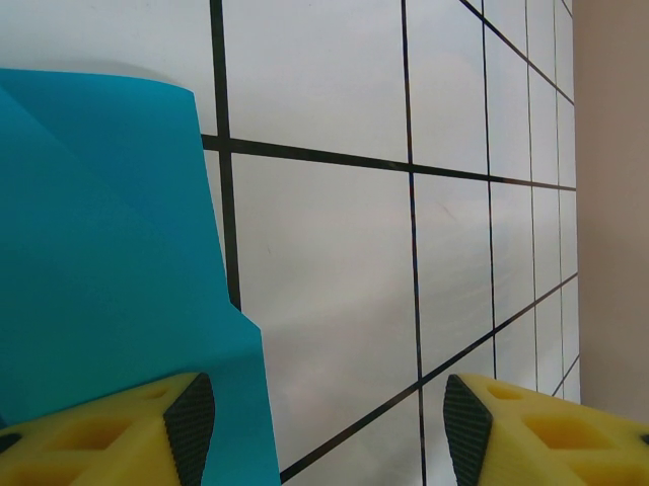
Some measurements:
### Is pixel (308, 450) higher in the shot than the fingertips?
No.

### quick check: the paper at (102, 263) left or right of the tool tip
Left, judging by the image.

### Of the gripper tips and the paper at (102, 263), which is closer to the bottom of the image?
The gripper tips are closer to the bottom edge than the paper at (102, 263).

